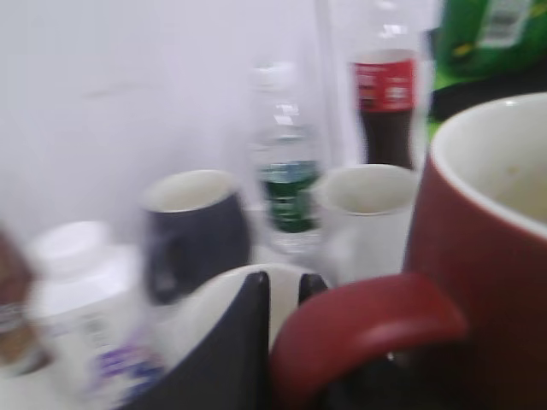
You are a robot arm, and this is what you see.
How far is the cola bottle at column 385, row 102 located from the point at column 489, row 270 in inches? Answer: 14.0 inches
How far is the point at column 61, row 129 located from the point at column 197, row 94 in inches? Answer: 5.3 inches
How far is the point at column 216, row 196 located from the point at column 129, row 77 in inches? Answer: 5.3 inches
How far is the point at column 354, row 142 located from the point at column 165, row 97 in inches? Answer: 10.8 inches
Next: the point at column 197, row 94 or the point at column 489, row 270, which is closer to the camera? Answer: The point at column 489, row 270
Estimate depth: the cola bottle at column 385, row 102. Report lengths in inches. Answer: 15.8 inches
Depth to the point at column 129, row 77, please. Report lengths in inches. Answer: 15.3 inches
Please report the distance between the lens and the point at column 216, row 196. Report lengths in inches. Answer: 15.2 inches
